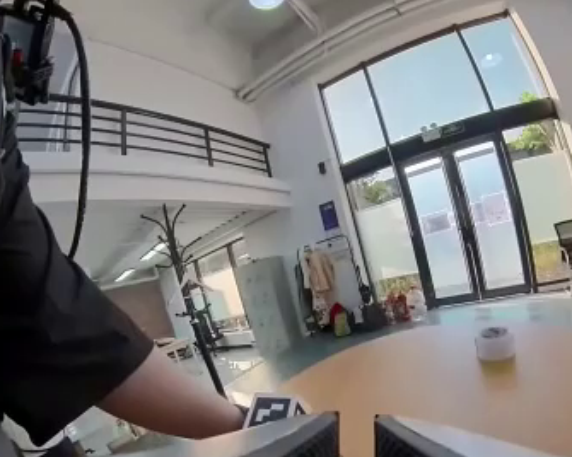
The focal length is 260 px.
<question>I'm checking: point column 296, row 198 further than 30 ft from the camera?</question>
<answer>no</answer>
<question>Give me the range from the camera to the white roll at column 496, row 345.</question>
<answer>1.5 ft</answer>
<question>How far away from the viewer does point column 374, row 191 sit?</question>
<answer>13.5 ft</answer>
<question>Estimate depth: point column 292, row 326.</question>
<answer>15.1 ft</answer>
<question>Which is the closer of the two, point column 284, row 306 or point column 540, row 202?</question>
<answer>point column 540, row 202</answer>
<question>Is the separation between point column 367, row 156 and the camera under 10 ft?</question>
<answer>no</answer>
